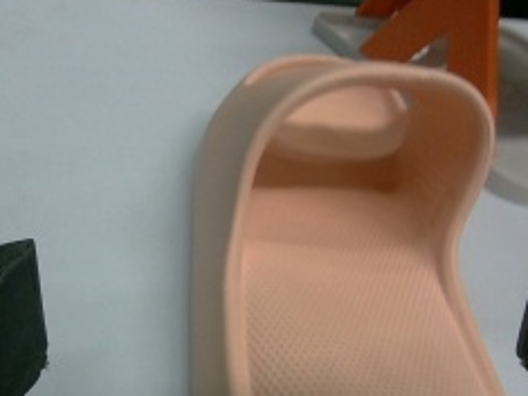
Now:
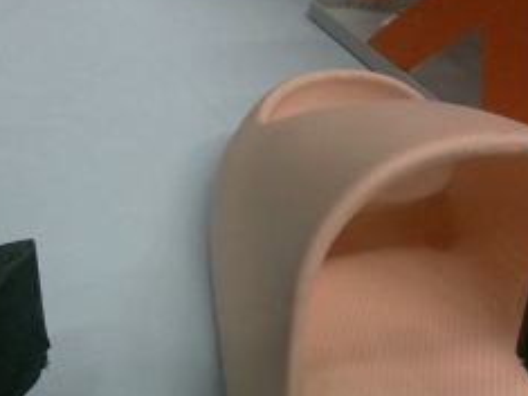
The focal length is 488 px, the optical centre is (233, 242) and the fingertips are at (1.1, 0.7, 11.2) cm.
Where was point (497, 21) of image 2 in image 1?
[459, 26]
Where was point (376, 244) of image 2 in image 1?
[329, 183]
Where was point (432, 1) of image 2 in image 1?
[410, 12]
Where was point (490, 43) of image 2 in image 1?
[454, 45]
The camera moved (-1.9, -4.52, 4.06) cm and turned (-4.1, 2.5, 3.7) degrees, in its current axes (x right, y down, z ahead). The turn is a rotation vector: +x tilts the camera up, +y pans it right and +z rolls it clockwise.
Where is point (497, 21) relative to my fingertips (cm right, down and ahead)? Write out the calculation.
In image 1: (459, 26)
Lens distortion: small
Without the rotation = (459, 26) rotated by (4.1, -2.5, -3.7) degrees = (426, -27)
Parallax in x = 426 − 497 = -71 px
Pixels from centre = 426 − 233 = 193 px
Depth = (focal length × move right − pixels from centre × move ahead) / parallax = (488 × (-1.9) − 193 × 4.06) / (-71) = (-927.2 − 783.58) / (-71) = -1710.78 / (-71) = 24.1 cm
Right of the camera ≈ 13.2 cm
Down from the camera ≈ -11.0 cm
Offset = (right, down, depth) − fingertips = (13.2, -11.0, 24.1) − (1.1, 0.7, 11.2) = (12.1, -11.7, 12.9) cm
Would closing now pinch that exact spot? no
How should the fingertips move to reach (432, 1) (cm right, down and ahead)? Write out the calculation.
In image 1: (410, 12)
Lens distortion: small
Without the rotation = (410, 12) rotated by (4.1, -2.5, -3.7) degrees = (376, -39)
Parallax in x = 376 − 432 = -56 px
Pixels from centre = 376 − 233 = 143 px
Depth = (focal length × move right − pixels from centre × move ahead) / parallax = (488 × (-1.9) − 143 × 4.06) / (-56) = (-927.2 − 580.58) / (-56) = -1507.78 / (-56) = 26.9 cm
Right of the camera ≈ 11.1 cm
Down from the camera ≈ -13.4 cm
Offset = (right, down, depth) − fingertips = (11.1, -13.4, 26.9) − (1.1, 0.7, 11.2) = (10.0, -14.1, 15.7) cm
Would closing now pinch that exact spot? no
